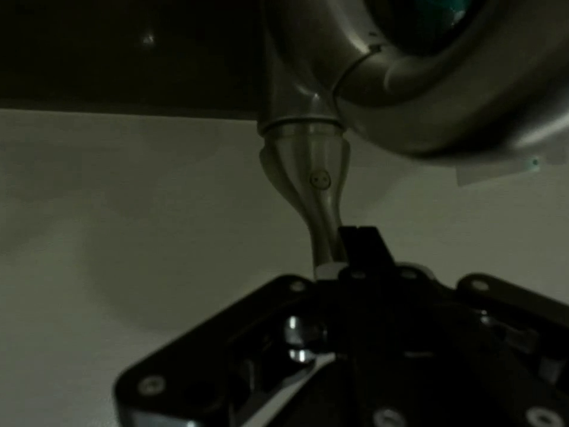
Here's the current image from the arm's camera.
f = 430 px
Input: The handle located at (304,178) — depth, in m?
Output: 0.209
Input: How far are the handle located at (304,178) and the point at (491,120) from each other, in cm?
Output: 13.2
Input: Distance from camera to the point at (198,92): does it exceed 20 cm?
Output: Yes.
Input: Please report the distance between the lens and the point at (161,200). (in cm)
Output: 32.0
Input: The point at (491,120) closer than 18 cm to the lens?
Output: Yes.
